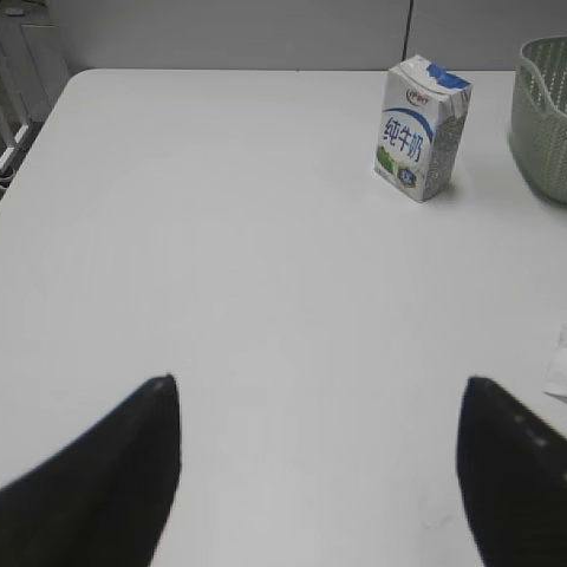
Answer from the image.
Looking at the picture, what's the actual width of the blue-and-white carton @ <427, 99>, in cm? 7.1 cm.
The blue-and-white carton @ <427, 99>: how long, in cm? 11.2 cm.
